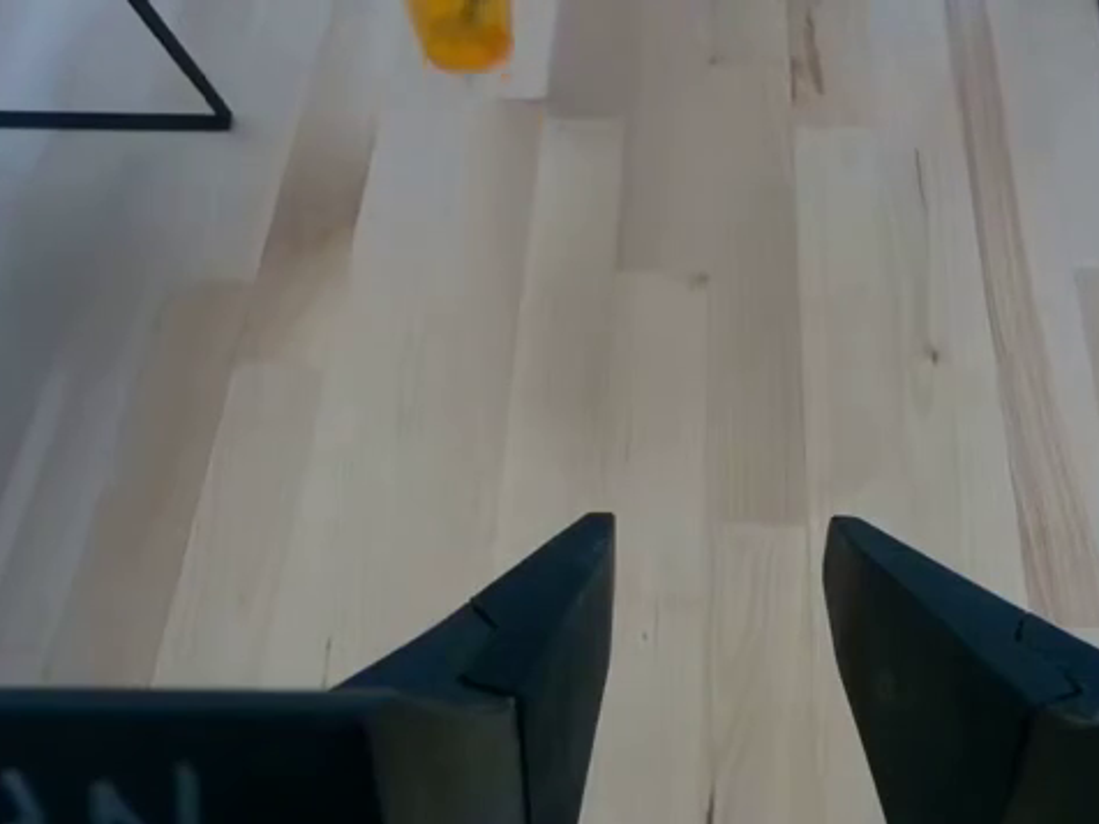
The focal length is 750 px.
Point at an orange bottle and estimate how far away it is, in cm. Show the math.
Pixel: (467, 42)
Edge pixels: (419, 36), (511, 36)
Apparent size = 511 - 419 = 92 px
Actual size ≈ 3.5 cm
Depth = focal length * actual size / apparent size = 750 * 3.5 / 92 = 28.5 cm
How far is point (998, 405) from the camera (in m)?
0.358
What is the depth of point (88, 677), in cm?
31.9
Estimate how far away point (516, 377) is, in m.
0.366
